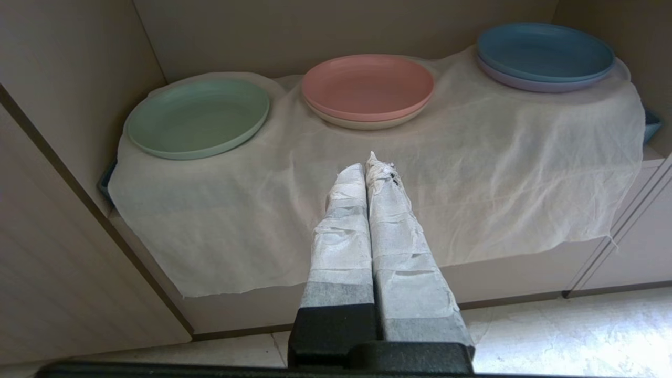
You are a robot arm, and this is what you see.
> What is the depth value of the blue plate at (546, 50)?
54.4 cm
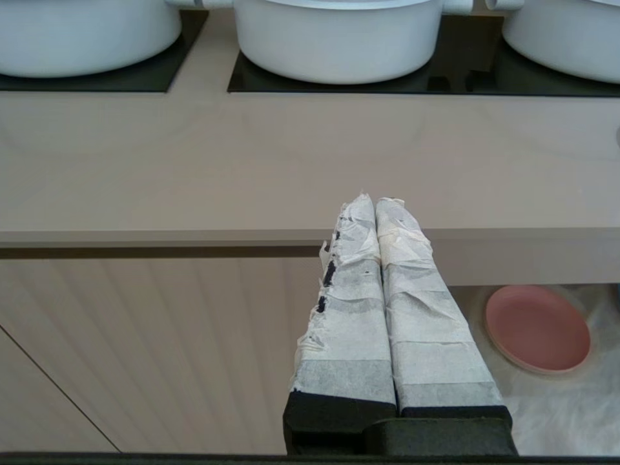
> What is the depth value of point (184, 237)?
40.4 cm
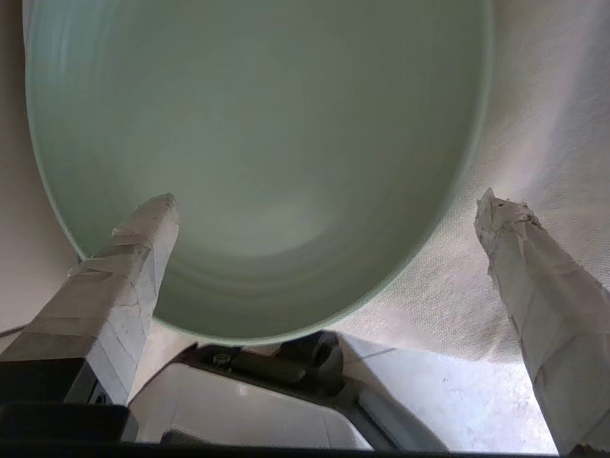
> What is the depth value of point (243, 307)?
16.8 cm
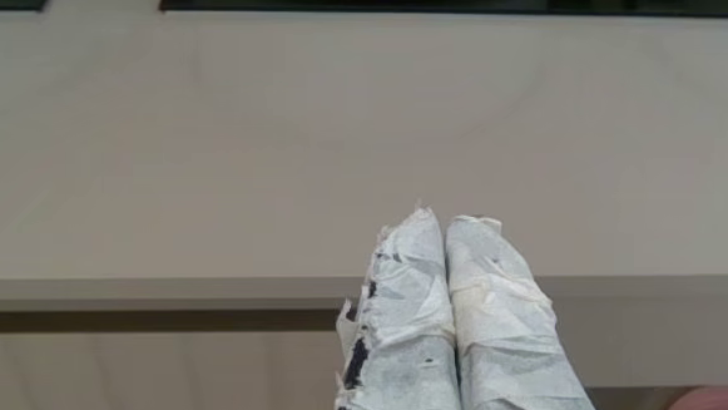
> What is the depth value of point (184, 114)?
50.5 cm
